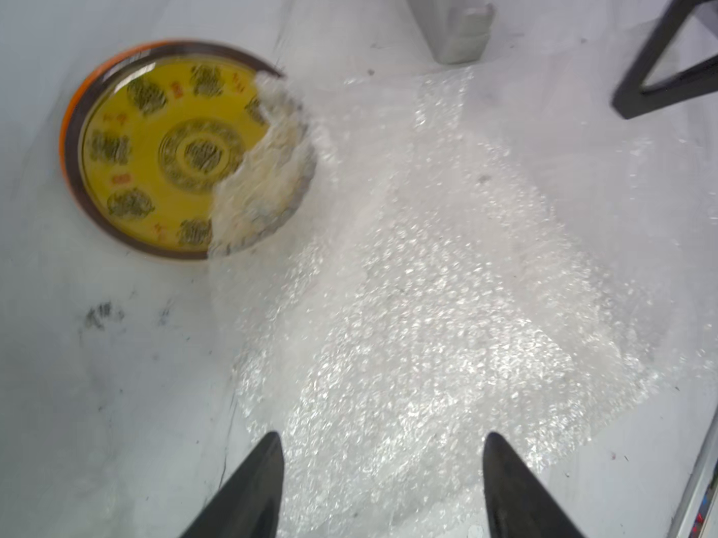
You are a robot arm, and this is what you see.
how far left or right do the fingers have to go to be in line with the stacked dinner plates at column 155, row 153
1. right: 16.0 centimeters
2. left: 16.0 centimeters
2.
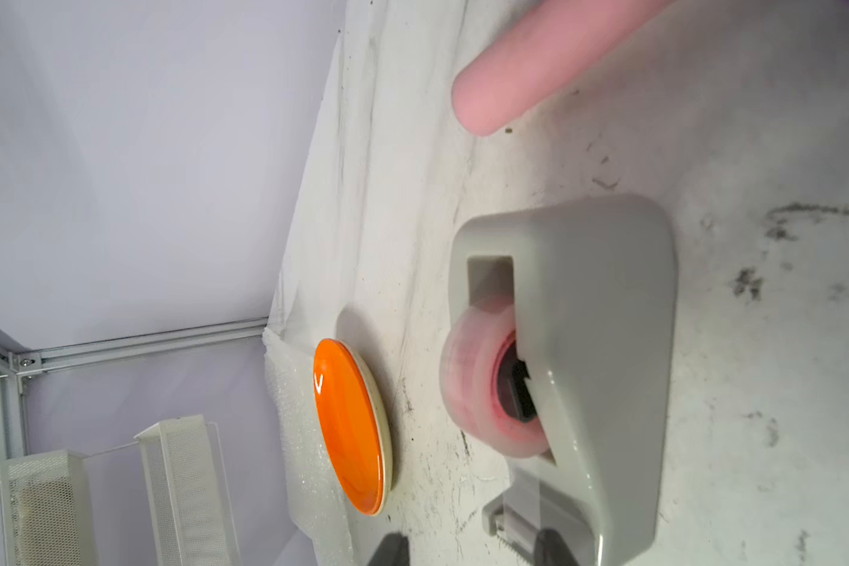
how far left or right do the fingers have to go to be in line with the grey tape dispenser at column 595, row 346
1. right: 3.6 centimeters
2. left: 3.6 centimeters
1.
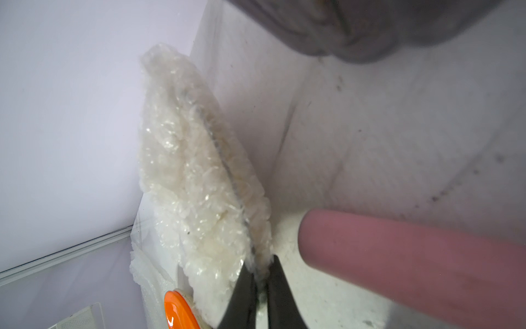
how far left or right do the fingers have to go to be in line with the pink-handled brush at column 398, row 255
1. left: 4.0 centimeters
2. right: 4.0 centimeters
2.
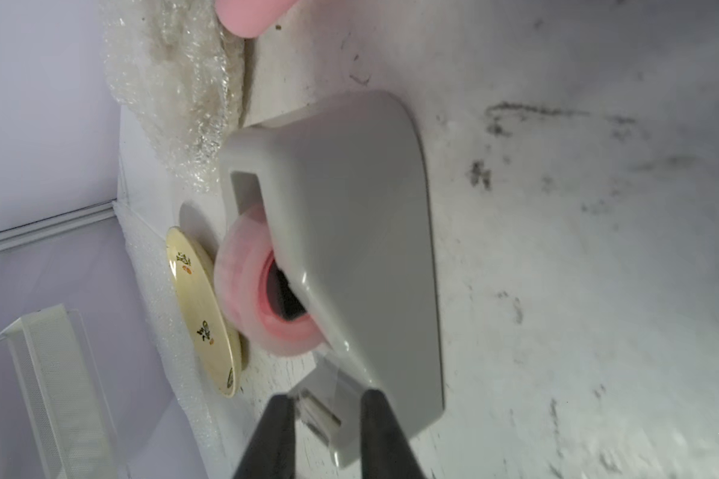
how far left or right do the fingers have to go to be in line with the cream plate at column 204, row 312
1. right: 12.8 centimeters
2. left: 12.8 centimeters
2.
